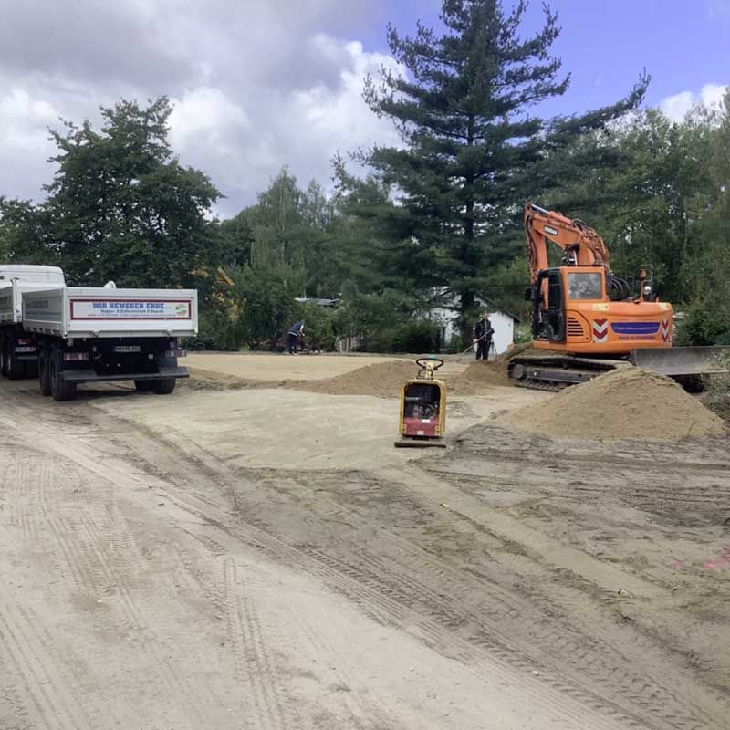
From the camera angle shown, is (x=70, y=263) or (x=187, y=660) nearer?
(x=187, y=660)

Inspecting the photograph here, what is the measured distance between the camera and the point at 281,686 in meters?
4.00

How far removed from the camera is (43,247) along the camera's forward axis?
103 ft

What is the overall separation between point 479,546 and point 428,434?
12.9 ft

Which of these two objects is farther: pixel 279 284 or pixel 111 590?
pixel 279 284

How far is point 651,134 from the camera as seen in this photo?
153ft

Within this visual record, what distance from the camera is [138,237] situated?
102ft

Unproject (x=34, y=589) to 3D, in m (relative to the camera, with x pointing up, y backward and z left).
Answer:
(-1.50, -5.27, 2.20)

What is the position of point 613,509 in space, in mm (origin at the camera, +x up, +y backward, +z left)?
(-1331, -7277, -2289)

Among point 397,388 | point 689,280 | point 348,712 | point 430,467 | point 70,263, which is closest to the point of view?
point 348,712

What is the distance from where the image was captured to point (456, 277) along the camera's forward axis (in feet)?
108

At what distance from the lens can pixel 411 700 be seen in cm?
388

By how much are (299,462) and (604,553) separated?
4352 millimetres

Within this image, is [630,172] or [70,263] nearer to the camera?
[70,263]

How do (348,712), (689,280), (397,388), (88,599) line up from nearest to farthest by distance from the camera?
(348,712) → (88,599) → (397,388) → (689,280)

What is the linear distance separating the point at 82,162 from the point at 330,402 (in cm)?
2205

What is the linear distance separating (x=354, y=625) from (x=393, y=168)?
28.9m

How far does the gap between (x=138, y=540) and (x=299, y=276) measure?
34.7 metres

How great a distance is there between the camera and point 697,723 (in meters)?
3.74

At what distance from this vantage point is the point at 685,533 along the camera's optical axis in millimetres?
6586

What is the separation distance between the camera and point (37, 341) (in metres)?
18.0

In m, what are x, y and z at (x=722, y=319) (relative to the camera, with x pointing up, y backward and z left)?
(1.40, -24.45, -11.05)

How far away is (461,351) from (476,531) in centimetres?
3244
